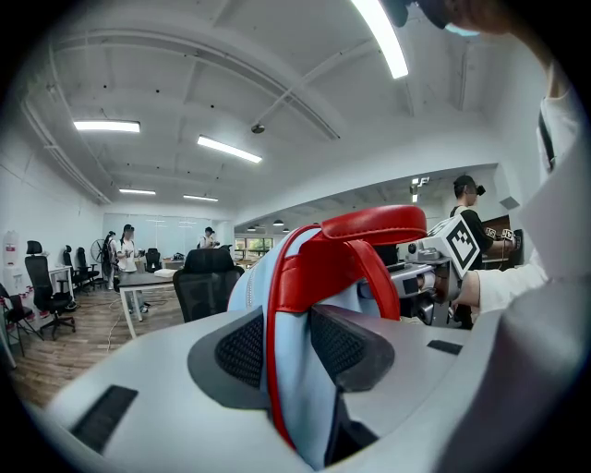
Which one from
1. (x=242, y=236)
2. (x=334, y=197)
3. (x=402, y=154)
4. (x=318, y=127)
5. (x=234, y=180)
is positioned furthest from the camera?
(x=242, y=236)

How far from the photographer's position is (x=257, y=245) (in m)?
6.001

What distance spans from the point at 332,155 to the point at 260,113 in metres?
1.701

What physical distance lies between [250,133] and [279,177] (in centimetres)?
152.2

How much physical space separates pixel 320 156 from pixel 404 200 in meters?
5.398

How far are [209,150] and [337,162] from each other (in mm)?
3210

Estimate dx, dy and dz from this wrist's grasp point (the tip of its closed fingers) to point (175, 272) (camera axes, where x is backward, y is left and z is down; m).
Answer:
(-0.649, 0.810, 0.191)

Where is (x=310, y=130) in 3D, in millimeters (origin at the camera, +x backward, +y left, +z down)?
(-2621, -359, -2347)

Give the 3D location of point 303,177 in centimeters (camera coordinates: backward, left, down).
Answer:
(-330.6, -22.2, -147.7)

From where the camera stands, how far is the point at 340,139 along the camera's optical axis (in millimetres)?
2556

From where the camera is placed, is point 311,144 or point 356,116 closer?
point 356,116

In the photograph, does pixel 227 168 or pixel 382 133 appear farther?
pixel 227 168

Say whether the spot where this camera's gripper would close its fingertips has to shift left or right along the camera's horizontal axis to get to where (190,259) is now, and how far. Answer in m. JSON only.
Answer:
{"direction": "left", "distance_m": 0.712}

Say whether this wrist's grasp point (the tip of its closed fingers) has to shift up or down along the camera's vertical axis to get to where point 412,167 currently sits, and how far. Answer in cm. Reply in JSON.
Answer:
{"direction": "up", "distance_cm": 120.0}

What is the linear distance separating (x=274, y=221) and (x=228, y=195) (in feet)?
7.996

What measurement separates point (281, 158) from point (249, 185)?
1981 millimetres

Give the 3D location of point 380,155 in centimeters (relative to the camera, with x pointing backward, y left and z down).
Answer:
(-207.9, -157.1, -148.0)

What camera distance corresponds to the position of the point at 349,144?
2.442 m

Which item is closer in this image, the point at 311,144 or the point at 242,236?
the point at 311,144

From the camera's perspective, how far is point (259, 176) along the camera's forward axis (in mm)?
4636

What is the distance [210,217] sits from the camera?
530.1 centimetres

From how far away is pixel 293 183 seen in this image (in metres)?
3.546

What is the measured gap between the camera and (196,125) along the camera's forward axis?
6.676 feet

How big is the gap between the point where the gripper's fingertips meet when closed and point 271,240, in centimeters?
637.6

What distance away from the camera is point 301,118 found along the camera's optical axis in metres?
2.279

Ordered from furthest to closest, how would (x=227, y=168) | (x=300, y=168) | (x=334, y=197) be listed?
(x=227, y=168) > (x=300, y=168) > (x=334, y=197)

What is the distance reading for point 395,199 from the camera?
5811mm
